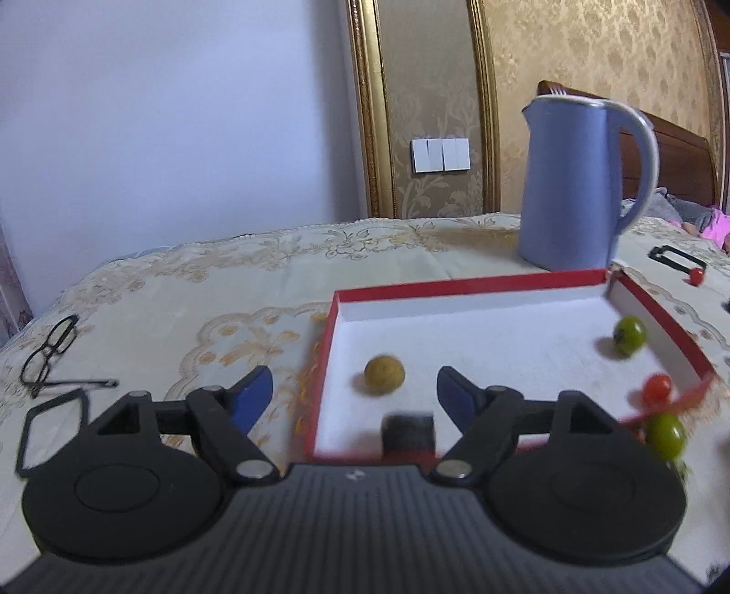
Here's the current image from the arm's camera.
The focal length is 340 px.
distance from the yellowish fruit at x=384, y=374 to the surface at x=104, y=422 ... 18.4 cm.
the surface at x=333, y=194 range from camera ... 90.5 cm.
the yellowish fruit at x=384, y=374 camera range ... 22.9 cm.
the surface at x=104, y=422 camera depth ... 6.9 cm.
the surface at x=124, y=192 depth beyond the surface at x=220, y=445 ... 69.5 cm.
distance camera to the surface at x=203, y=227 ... 85.9 cm.
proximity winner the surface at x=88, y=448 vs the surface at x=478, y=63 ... The surface at x=88, y=448.
